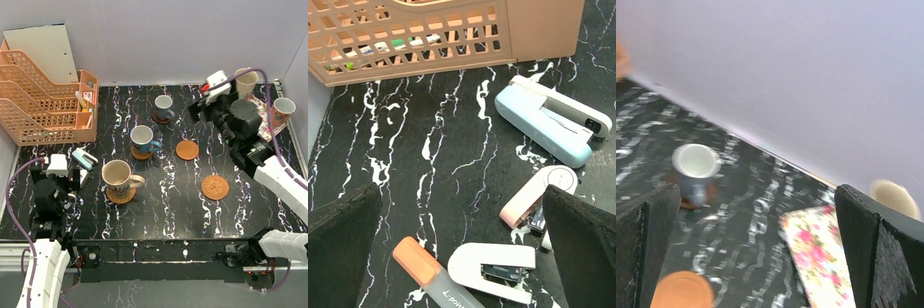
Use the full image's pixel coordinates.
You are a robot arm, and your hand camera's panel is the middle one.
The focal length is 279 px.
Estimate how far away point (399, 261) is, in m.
0.24
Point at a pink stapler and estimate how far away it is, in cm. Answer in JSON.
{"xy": [535, 196], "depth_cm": 22.5}
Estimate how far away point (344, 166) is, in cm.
31.1
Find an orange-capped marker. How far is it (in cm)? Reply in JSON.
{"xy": [429, 273], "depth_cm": 22.5}
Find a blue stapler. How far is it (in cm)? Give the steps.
Position in the image: (551, 118)
Opposite edges: (509, 82), (587, 141)
Span in pixels = √((587 − 509)² + (141 − 82)²) = 98 px
Real span ≈ 9.5 cm
Depth = focal length × real span ÷ span in pixels = 279 × 9.5 ÷ 98 = 27.0 cm
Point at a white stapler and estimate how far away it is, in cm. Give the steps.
Position in the image: (493, 269)
Opposite edges: (448, 266), (521, 274)
Span in pixels = √((521 − 448)² + (274 − 266)²) = 73 px
Real span ≈ 5.5 cm
Depth = focal length × real span ÷ span in pixels = 279 × 5.5 ÷ 73 = 21.0 cm
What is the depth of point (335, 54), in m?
0.33
